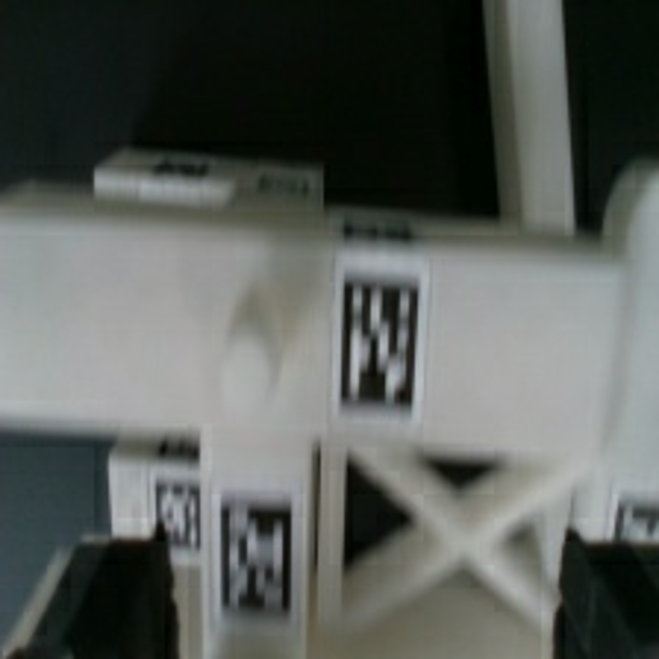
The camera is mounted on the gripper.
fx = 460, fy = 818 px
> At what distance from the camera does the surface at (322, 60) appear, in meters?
0.207 meters.
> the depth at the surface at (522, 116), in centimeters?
18.1 centimeters.
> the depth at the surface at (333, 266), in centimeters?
12.0 centimeters.
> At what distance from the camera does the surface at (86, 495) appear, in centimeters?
23.8 centimeters.
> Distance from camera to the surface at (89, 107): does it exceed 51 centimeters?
No.
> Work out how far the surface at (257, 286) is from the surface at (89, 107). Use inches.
5.3 inches.
